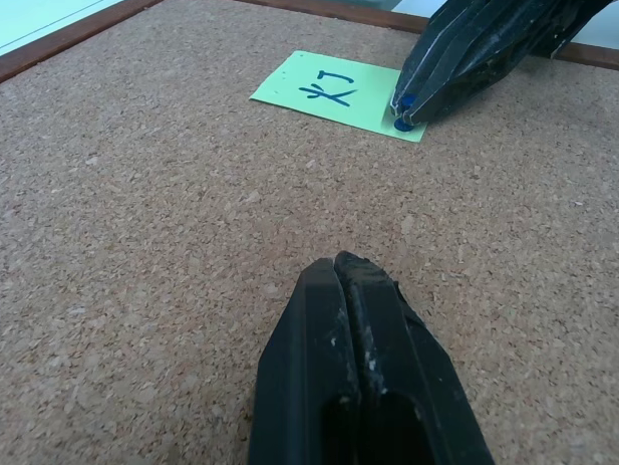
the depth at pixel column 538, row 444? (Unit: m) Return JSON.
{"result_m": 0.079}
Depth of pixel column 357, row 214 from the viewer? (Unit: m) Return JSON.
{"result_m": 0.121}
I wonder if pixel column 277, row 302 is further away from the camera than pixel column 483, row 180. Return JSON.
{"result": false}
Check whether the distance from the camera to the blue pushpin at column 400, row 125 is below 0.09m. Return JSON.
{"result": false}
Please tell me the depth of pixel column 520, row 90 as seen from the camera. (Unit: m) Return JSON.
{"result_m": 0.173}
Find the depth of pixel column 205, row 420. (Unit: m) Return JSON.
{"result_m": 0.081}
